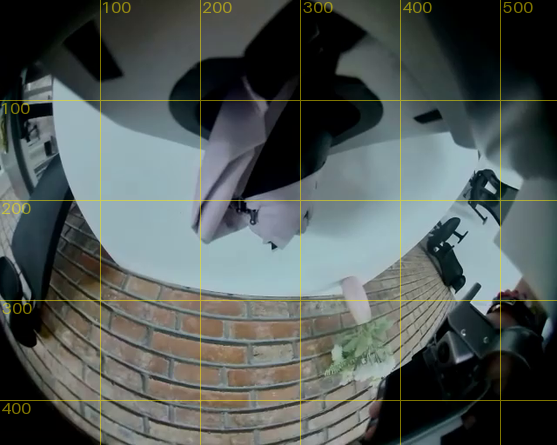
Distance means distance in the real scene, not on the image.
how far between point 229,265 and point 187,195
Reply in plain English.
Somewhere around 15.1 cm.
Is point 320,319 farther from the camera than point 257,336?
Yes.
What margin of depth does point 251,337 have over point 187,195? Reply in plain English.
12.8 cm behind.
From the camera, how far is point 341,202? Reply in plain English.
Roughly 15.6 cm.
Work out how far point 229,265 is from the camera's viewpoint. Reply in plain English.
It's roughly 23.3 cm from the lens.
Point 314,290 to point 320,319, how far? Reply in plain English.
Looks like 10.1 cm.
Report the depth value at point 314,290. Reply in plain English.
That's 35.7 cm.
